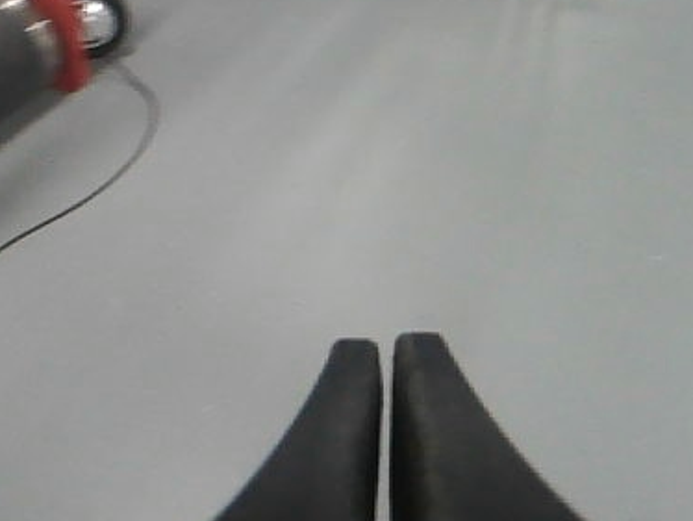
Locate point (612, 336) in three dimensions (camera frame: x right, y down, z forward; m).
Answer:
(0.438, 0.125, 1.511)

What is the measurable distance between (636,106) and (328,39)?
793 mm

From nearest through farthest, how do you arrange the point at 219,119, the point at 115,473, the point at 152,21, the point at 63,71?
the point at 63,71
the point at 115,473
the point at 219,119
the point at 152,21

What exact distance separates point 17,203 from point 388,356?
182.3 cm

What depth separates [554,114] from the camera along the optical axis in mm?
2042

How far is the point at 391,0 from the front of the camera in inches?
98.52

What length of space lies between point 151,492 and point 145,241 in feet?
1.80

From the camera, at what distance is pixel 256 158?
191.5 centimetres

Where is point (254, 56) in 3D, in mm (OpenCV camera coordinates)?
(-230, -509, 2257)

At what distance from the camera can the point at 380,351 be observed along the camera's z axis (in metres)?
0.11

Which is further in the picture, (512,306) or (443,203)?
(443,203)

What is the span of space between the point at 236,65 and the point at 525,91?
0.71 m

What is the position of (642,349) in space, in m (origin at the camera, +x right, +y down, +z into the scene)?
(0.479, 0.144, 1.489)

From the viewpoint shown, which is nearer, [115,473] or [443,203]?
[115,473]

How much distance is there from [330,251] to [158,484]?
1.771 ft

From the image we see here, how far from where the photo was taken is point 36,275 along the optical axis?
1.65 meters

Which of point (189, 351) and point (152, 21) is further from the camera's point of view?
point (152, 21)

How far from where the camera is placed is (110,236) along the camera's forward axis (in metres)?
1.73

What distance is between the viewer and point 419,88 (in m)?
2.13

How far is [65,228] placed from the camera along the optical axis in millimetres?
1747

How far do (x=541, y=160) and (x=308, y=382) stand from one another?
762 mm

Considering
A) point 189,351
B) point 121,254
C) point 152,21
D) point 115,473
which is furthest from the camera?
point 152,21

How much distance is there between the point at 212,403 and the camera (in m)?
1.42
